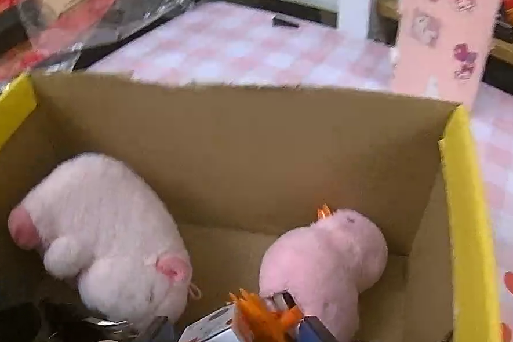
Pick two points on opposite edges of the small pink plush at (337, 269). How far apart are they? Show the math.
Actual span ≈ 5.5 cm
Edges: (280, 236), (369, 288)
Apparent span = √((369 − 280)² + (288 − 236)²) = 103 px
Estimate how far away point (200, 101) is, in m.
0.211
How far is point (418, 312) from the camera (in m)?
0.198
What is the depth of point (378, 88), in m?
0.386
